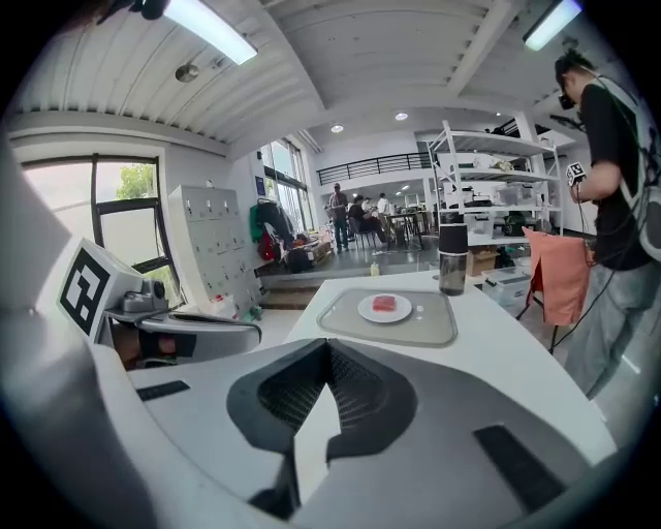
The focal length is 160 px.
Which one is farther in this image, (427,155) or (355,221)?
(427,155)

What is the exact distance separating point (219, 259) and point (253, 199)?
5.740 ft

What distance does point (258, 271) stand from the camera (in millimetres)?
2937

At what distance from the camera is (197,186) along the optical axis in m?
1.447

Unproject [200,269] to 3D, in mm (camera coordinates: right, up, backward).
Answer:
(-1480, -71, -1495)

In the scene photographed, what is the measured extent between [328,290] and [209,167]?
285.1 centimetres

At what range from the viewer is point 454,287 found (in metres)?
0.401

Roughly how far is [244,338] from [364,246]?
3820 mm

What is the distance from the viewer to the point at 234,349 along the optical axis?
0.366 feet

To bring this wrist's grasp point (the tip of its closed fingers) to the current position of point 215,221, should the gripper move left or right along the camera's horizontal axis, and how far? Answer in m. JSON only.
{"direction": "left", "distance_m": 1.466}

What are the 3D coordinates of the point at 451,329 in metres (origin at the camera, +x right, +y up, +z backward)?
(0.274, -0.149, -0.284)

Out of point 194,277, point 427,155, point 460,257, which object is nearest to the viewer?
point 460,257

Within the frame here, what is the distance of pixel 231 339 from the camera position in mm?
110

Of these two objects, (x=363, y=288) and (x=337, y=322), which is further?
(x=363, y=288)

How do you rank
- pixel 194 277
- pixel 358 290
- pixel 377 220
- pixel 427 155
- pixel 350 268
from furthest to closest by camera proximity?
pixel 427 155 → pixel 377 220 → pixel 350 268 → pixel 194 277 → pixel 358 290

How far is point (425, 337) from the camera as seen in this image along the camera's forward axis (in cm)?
28.9

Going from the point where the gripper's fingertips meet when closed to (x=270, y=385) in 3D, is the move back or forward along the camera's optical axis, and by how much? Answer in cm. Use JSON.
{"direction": "back", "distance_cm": 4.8}

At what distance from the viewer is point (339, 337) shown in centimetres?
36.2

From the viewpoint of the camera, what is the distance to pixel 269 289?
2.617 m

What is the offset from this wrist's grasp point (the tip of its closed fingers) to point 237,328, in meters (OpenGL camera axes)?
(-0.074, -0.004, -0.013)

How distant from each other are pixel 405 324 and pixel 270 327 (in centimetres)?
178.1

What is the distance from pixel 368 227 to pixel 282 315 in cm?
261.5

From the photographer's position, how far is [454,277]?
1.292 ft

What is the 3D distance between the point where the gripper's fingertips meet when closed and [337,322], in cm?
32.9

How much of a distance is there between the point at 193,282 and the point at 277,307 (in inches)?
45.52

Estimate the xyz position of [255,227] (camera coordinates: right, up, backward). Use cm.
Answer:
(-144.0, 68.2, -282.5)
